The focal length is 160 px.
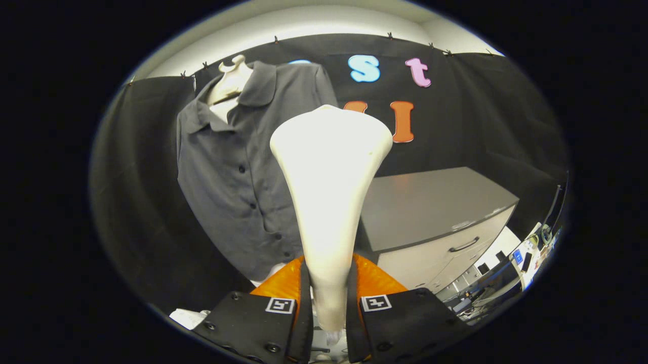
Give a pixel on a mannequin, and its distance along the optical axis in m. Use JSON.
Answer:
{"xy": [230, 83], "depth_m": 0.254}

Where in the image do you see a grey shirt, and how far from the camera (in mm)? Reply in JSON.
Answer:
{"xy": [243, 172], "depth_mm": 324}

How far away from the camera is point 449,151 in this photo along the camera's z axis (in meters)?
0.986

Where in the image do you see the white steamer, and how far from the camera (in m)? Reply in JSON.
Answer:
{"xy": [329, 192], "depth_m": 0.113}

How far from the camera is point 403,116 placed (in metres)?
0.898

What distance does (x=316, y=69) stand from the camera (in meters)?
0.266

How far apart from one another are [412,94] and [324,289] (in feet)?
3.915

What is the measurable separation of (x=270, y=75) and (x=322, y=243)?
1.158 feet

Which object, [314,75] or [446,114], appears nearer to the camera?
[314,75]

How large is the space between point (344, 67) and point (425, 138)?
0.769 meters

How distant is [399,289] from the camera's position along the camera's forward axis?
2.84 inches

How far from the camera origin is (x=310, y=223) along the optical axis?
0.112 meters

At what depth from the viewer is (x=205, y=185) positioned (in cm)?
31.7

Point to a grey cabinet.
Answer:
[435, 212]

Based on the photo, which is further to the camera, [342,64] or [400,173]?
[400,173]

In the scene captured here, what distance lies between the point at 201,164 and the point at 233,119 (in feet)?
0.484

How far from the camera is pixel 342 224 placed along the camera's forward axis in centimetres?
11.1

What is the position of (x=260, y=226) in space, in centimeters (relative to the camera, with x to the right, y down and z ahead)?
(-17.4, 12.8, 38.0)

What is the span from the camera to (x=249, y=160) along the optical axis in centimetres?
31.6

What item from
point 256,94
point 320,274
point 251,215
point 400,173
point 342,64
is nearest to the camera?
point 320,274

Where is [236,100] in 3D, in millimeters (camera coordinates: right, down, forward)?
(-185, -192, 246)
